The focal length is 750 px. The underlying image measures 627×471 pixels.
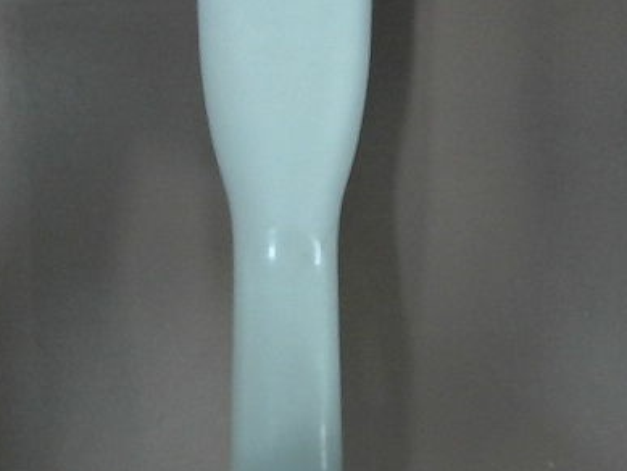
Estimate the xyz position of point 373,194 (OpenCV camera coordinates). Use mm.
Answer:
(18, -12, 224)

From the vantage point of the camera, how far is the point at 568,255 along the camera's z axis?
23.2cm

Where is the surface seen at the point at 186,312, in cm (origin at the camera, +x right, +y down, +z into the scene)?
(-3.9, 2.3, 22.5)

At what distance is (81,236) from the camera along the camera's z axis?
0.219 meters

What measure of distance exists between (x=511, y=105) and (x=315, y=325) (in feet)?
0.335

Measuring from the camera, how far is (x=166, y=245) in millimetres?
221

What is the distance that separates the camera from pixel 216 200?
0.725 ft

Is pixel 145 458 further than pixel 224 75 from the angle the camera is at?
Yes

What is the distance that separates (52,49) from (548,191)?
15.2cm

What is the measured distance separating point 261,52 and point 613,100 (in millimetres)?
122

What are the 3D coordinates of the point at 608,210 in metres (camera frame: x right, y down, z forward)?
(0.089, -0.008, 0.231)

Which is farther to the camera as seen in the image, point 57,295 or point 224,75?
point 57,295

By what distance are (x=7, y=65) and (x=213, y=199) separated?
70mm

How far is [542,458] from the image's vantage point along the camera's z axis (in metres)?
0.240

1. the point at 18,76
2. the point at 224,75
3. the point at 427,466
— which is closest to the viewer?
the point at 224,75

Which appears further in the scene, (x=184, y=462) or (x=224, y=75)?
(x=184, y=462)

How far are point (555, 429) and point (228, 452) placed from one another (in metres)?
0.103

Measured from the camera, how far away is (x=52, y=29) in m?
0.210

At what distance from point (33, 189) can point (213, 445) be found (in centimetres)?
9.5

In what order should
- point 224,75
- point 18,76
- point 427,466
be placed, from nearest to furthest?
point 224,75
point 18,76
point 427,466

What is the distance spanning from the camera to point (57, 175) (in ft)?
0.709

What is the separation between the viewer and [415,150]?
22.4 centimetres

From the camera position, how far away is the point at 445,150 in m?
0.224
